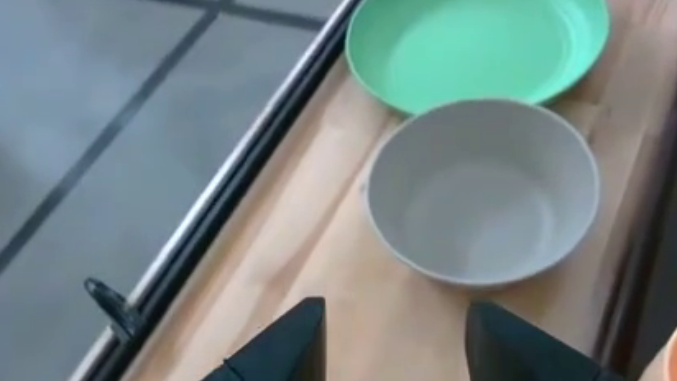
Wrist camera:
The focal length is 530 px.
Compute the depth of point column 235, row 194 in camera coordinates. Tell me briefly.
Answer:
Roughly 51.9 centimeters.
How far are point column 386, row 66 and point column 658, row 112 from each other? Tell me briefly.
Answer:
It comes to 26.3 centimeters.
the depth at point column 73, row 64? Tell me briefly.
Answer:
About 232.7 centimeters.
